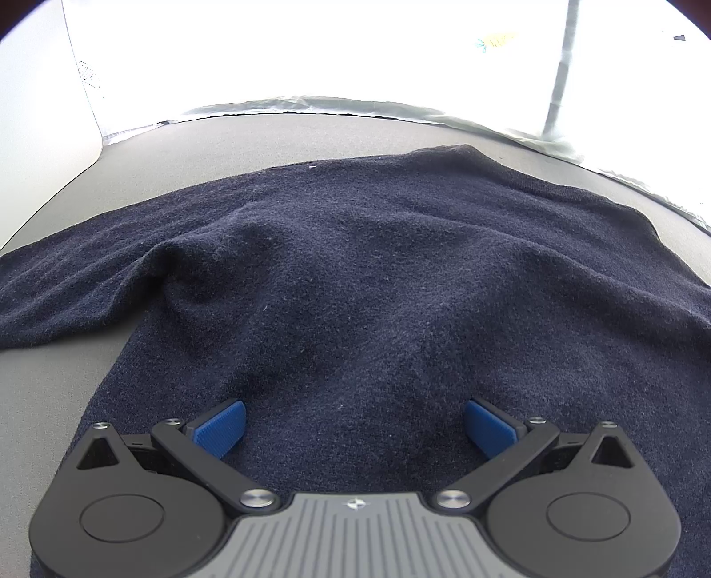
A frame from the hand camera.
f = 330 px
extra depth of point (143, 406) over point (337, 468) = 2.3 centimetres
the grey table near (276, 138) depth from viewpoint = 37.3 centimetres
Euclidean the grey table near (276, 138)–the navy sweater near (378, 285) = 31.1 centimetres
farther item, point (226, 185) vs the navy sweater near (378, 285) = Point (226, 185)
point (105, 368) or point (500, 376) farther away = Point (105, 368)
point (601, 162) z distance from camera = 33.9 centimetres
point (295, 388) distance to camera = 15.0 centimetres
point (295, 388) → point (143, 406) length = 8.2 centimetres
